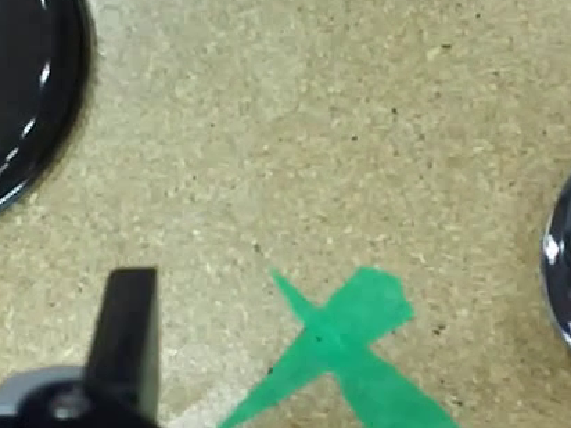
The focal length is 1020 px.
Query: the depth at the surface at (286, 25)? Use cm. A rough figure will do.
Result: 32 centimetres.
Query: Report the depth value at the surface at (27, 287). Use cm. A rough figure will do.
Result: 31 centimetres.
Query: At what distance from the camera does the surface at (148, 79) appear? Use cm. A rough figure will do.
Result: 32 centimetres.
Query: I want to know how far the surface at (147, 304) is from the camera. Use cm. A rough figure will do.
Result: 14 centimetres.
Query: Need depth of the surface at (88, 327) from the camera. Use cm. A rough figure will do.
Result: 30 centimetres.
Query: Report the point-to-point distance between the surface at (286, 25) and the surface at (88, 327). Use cm. A rough figure will do.
Result: 11 centimetres.
Query: How distant is the surface at (148, 79) from the surface at (27, 287)? Use cm. A rough figure will do.
Result: 8 centimetres.
Query: Can you tell how far the surface at (293, 306) is from the camera? Use cm. A rough figure will do.
Result: 30 centimetres.
